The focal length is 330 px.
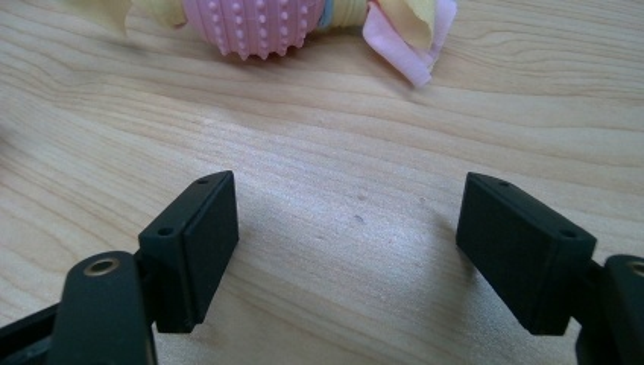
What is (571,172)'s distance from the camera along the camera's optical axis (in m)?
0.116

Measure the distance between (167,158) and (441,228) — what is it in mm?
97

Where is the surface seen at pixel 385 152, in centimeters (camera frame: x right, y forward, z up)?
(2.3, 11.9, 1.1)

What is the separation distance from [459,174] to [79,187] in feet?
0.431

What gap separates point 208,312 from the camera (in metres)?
0.093

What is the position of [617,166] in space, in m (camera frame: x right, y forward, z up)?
(0.106, 0.117, 0.006)

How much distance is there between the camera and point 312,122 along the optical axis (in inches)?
4.95

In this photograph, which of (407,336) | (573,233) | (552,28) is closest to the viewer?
(573,233)

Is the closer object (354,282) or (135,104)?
(354,282)

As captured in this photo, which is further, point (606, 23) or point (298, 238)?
point (606, 23)

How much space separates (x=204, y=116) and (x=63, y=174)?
52mm

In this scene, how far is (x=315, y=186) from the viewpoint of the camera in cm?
11.3

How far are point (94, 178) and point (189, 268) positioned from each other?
0.246 feet

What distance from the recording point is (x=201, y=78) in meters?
0.136

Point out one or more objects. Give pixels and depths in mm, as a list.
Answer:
- pink candy-shaped toy (252,25): 111 mm

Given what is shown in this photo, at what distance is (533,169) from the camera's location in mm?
116

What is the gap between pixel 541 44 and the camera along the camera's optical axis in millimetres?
148

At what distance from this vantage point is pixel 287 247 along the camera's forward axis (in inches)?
4.04
